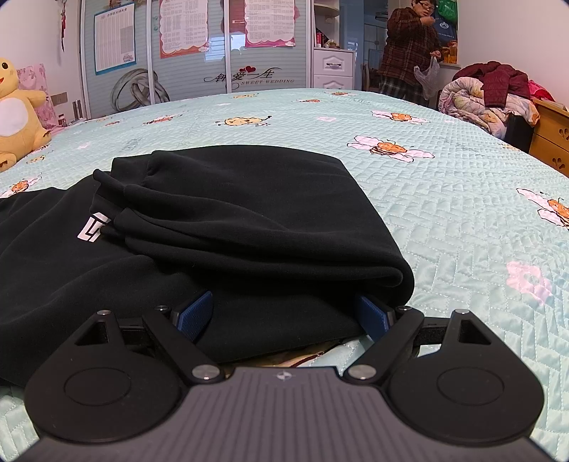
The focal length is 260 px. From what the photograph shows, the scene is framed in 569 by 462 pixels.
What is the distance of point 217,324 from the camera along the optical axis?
12.5cm

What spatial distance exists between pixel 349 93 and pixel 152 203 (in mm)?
1248

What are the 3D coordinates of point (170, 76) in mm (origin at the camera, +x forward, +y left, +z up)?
(1775, 973, 1297)

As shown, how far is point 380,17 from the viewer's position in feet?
7.28

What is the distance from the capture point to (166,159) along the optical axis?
20.0cm

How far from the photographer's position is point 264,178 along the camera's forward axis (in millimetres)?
207

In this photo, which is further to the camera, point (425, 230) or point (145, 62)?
point (145, 62)

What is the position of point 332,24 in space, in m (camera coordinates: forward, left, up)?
(2.007, -0.457, 2.077)

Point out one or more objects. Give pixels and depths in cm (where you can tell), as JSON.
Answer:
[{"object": "white logo", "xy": [92, 227], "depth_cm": 19.7}, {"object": "wooden cabinet", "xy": [551, 141]}, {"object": "person", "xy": [408, 53], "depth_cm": 134.1}]

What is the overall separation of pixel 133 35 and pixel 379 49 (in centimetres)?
266.6

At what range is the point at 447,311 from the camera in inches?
5.21

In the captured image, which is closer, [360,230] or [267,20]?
[360,230]

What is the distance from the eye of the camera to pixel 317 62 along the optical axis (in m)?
1.90

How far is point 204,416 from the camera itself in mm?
40

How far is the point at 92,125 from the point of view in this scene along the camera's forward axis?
880mm

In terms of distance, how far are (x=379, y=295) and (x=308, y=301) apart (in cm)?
3.8

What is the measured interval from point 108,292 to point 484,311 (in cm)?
22.9

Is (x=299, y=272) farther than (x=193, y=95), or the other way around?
(x=193, y=95)
